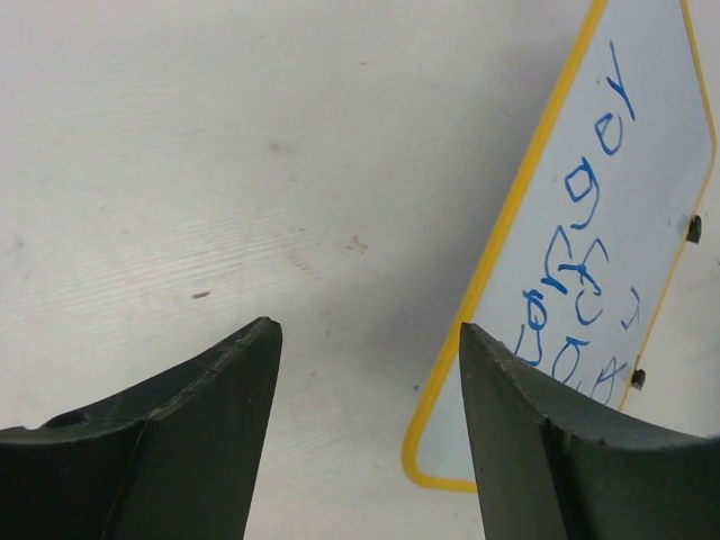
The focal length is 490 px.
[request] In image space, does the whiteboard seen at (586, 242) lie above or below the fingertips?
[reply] Above
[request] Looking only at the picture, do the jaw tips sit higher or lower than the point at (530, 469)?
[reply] Higher
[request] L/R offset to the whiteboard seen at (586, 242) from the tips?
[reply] 132mm right
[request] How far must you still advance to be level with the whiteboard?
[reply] Approximately 130mm
